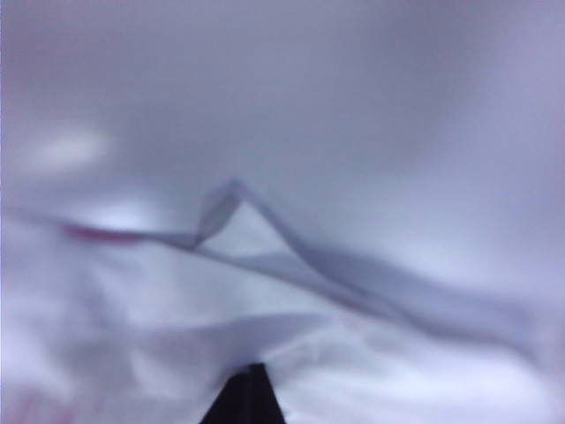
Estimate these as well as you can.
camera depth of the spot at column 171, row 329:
118 millimetres
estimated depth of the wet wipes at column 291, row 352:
115 millimetres
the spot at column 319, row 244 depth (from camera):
109 millimetres
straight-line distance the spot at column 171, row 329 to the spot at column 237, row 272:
27 millimetres
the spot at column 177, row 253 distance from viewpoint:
111 millimetres
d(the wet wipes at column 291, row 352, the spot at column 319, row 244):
33 millimetres
